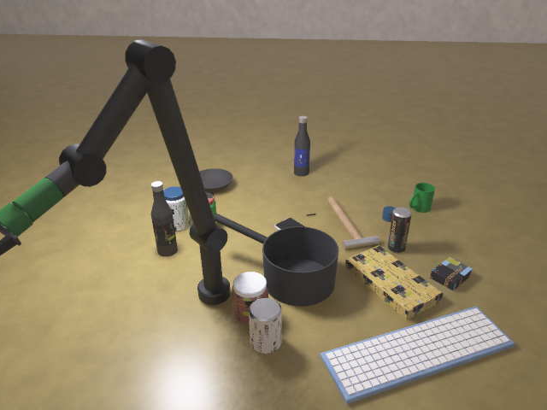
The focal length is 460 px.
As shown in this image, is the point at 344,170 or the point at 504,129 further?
the point at 504,129

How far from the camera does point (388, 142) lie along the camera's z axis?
2056 millimetres

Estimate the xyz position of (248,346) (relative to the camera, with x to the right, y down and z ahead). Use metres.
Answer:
(-0.059, 0.331, 1.070)

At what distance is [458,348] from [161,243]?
83.2cm

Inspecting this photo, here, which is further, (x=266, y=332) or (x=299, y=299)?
(x=299, y=299)

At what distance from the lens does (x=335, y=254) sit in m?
1.227

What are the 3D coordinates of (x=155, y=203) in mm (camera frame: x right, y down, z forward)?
(-329, -4, 1281)

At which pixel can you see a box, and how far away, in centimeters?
[450, 273], 124.2 centimeters

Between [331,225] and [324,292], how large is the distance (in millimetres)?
353

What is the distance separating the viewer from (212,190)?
164.2cm

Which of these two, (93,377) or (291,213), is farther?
(291,213)

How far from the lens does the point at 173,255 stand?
136.4 centimetres

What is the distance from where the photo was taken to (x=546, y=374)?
3.268 feet

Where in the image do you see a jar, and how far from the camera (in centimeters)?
[178, 207], 142.1 centimeters

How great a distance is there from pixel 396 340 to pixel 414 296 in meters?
0.148

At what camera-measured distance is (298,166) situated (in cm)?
176.4

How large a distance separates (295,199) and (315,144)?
0.485 meters

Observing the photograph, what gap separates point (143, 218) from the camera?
5.052 feet

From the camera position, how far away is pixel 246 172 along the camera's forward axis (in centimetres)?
181.9

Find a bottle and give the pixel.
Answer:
(302, 149)
